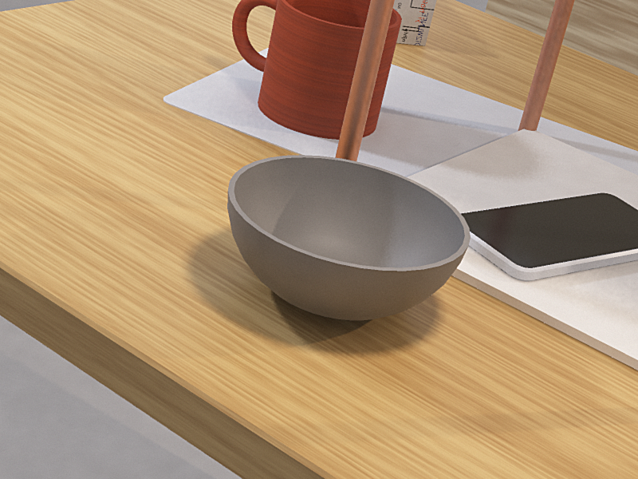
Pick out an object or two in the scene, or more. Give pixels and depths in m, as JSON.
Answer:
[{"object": "mug", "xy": [313, 62], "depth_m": 0.895}, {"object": "phone", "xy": [556, 235], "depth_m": 0.820}]

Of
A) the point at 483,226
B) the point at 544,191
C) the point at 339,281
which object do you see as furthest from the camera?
the point at 544,191

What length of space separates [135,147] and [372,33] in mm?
171

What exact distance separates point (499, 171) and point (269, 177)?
21.5 cm

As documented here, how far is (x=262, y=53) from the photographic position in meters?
1.037

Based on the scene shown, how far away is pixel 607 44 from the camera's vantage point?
4.990ft

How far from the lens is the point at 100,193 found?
782 millimetres

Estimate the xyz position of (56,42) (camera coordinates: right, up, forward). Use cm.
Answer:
(-18.0, 13.5, 97.3)

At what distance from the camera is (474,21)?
1220 millimetres

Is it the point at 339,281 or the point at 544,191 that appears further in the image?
the point at 544,191

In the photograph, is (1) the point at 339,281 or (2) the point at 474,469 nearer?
(2) the point at 474,469

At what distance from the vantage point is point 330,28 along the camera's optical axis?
883 millimetres

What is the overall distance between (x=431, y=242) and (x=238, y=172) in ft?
0.356

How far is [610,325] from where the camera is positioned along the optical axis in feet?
2.469

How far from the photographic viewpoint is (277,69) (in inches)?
35.96

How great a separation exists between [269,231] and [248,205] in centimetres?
2.1

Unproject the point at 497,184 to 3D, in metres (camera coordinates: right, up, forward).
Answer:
(0.112, 0.034, 0.892)

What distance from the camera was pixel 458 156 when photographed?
3.024ft
